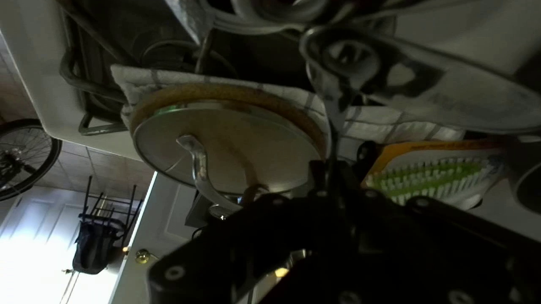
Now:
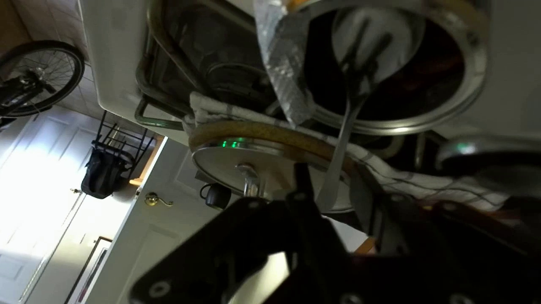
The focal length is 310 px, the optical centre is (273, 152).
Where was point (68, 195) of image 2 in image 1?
[60, 278]
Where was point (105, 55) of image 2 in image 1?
[34, 65]
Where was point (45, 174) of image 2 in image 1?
[33, 260]
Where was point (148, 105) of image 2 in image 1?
[93, 119]
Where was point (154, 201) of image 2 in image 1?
[145, 258]
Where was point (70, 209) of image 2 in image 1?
[63, 293]
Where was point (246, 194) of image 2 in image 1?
[195, 172]
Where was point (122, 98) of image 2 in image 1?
[67, 118]
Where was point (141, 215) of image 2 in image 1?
[133, 276]
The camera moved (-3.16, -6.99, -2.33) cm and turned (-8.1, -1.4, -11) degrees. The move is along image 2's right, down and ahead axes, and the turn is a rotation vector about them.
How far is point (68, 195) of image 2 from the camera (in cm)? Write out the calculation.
In image 1: (60, 278)
Lens distortion: small
With the camera's turn undone = (60, 278) rotated by (8.1, 1.4, 11) degrees = (63, 189)
Parallax in y = 189 - 195 = -6 px, too small to triangulate
Depth ≈ 309.7 cm
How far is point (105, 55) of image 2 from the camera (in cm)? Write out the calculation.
In image 1: (34, 65)
Lens distortion: small
With the camera's turn undone = (34, 65) rotated by (8.1, 1.4, 11) degrees = (57, -29)
Parallax in y = -29 - 55 = -84 px
Pixels from centre = -29 - 152 = -181 px
Depth = (focal length · move down - pixels from centre · move ahead) / parallax = (310 · (-6.99) - (-181) · (-2.33)) / (-84) = (-2166.9 - 421.73) / (-84) = -2588.63 / (-84) = 30.8 cm
